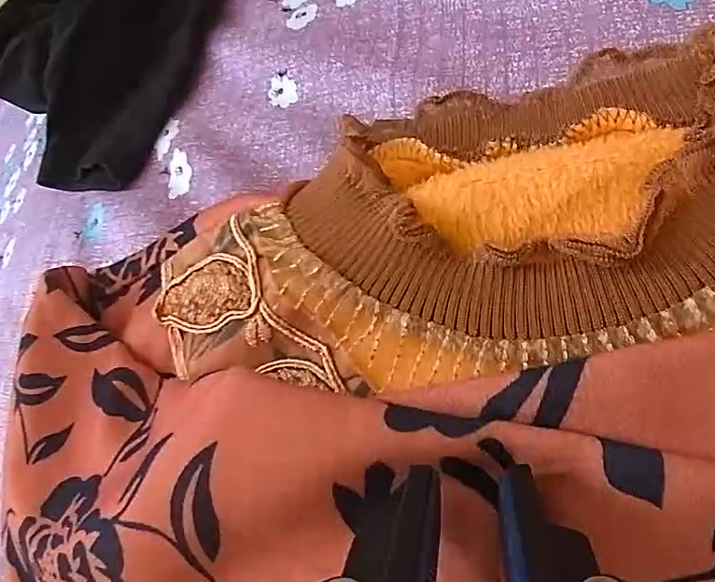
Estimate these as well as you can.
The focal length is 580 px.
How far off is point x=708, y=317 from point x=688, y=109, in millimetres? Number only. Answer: 62
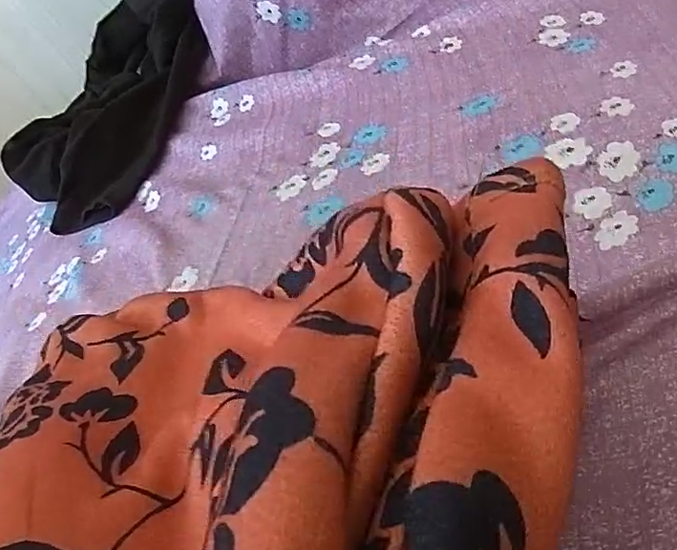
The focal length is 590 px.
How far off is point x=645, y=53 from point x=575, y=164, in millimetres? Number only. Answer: 125
